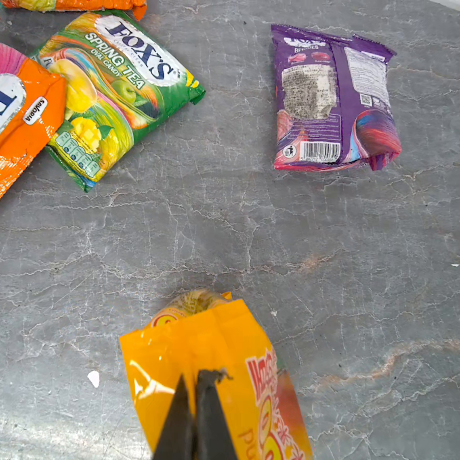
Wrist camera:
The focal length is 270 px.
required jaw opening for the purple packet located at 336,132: 11.3 centimeters
